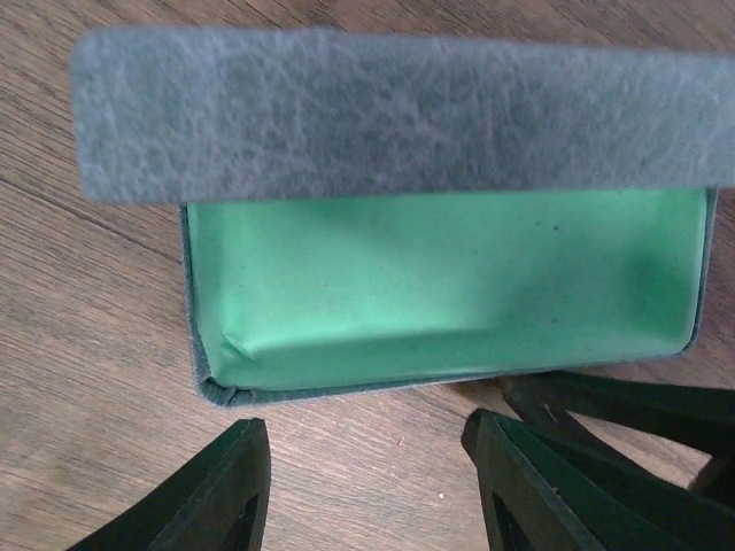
Prompt: does the camera sit more than 20 cm from point <170, 308>
Return JSON.
Response: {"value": false}

Prompt: Need depth of point <100, 486> from the camera. Use cm. A rough figure will do. Return JSON.
Response: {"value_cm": 14}

Prompt: Does point <702, 402> lie beyond 6 cm of the camera? Return JSON.
Response: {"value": true}

Prompt: how far away is point <107, 367> from the camera in this shot
Use cm. A rough figure will do. Return JSON.
Response: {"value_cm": 13}

Prompt: What distance separates point <0, 357> from the camera (cm)? A rough figure will do. Return JSON.
Response: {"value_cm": 12}

Prompt: what is distance between point <170, 308> and point <100, 486>
Use cm. A rough figure will do. Return JSON.
Response: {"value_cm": 6}

Prompt: Give me the range from the camera to point <643, 18>. Use cm. A rough figure will do. Return JSON.
Response: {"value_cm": 14}

